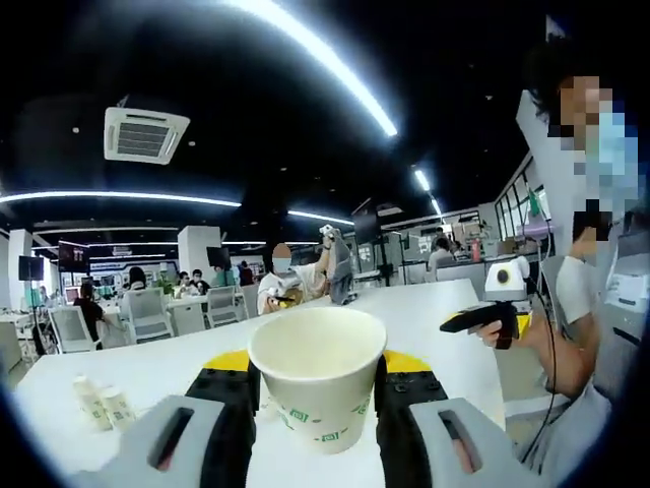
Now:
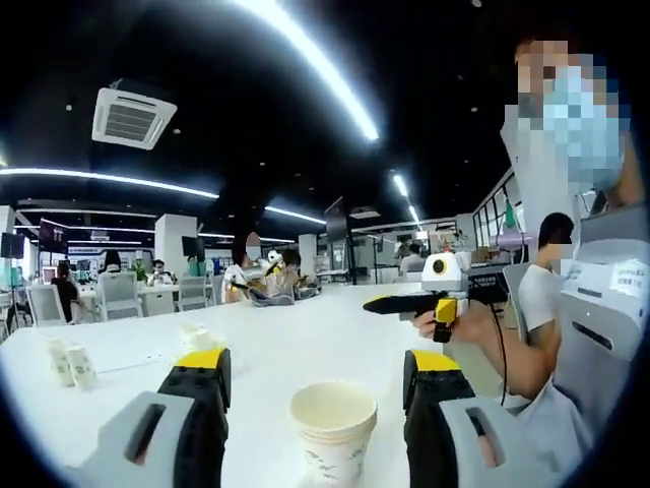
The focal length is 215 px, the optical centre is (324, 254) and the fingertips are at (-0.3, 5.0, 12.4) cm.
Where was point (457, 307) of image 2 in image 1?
[529, 321]
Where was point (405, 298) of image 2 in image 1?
[475, 312]
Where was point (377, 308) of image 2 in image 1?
[453, 327]
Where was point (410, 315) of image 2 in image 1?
[477, 327]
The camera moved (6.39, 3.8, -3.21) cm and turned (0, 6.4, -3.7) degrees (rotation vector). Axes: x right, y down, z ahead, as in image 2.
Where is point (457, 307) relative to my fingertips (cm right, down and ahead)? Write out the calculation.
Same point in image 1: (529, 321)
Lens distortion: too large to triangulate
Estimated depth ≈ 23.1 cm
Right of the camera ≈ 17.1 cm
Down from the camera ≈ 6.8 cm
From the fingertips = (right, down, depth) - fingertips = (17.1, 6.8, 23.1) - (-0.3, 5.0, 12.4) = (17.4, 1.8, 10.7) cm
Would the fingertips close on that exact spot? no
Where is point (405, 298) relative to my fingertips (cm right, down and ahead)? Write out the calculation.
Same point in image 1: (475, 312)
Lens distortion: too large to triangulate
Estimated depth ≈ 31.7 cm
Right of the camera ≈ 12.8 cm
Down from the camera ≈ 7.0 cm
From the fingertips = (right, down, depth) - fingertips = (12.8, 7.0, 31.7) - (-0.3, 5.0, 12.4) = (13.1, 2.0, 19.3) cm
Would the fingertips close on that exact spot? no
